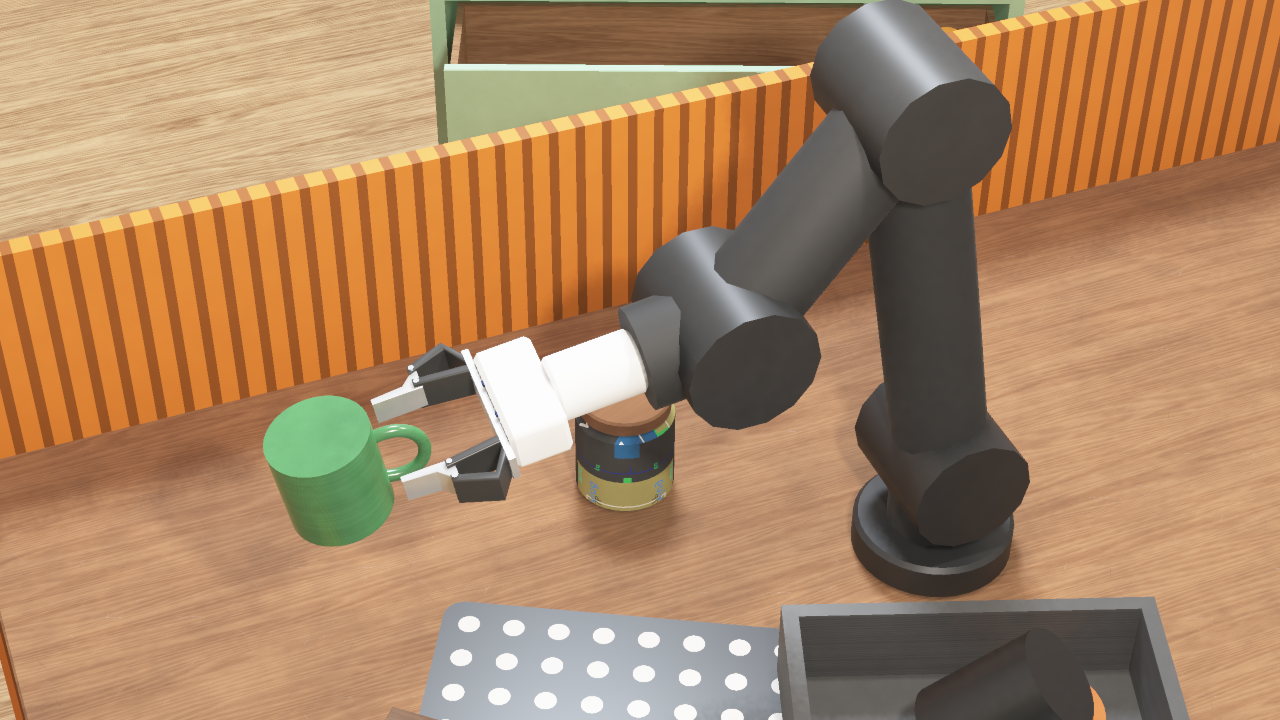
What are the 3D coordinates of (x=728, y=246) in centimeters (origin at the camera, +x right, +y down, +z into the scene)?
(6.5, -8.3, 165.2)

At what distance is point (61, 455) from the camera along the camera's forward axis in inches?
80.04

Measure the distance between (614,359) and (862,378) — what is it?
20.78 inches

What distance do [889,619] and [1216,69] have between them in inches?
32.78

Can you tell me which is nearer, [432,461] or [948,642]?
[948,642]

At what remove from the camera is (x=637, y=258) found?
217.4 cm

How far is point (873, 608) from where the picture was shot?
1.79m

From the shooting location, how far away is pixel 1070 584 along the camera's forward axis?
1916mm

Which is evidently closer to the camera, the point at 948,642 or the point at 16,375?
the point at 948,642

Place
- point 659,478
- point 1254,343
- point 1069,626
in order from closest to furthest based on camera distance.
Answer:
point 1069,626 → point 659,478 → point 1254,343

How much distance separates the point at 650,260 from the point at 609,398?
0.11 metres

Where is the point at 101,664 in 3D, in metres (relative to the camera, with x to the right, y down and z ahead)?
(-0.441, 0.249, 1.841)

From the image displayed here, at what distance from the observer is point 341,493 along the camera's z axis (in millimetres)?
1602

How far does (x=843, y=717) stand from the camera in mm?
1798

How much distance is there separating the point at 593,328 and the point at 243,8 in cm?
212.6

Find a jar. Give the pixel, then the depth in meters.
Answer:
(625,454), 1.930 meters

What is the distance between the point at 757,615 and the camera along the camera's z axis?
6.190ft

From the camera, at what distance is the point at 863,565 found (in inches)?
75.82
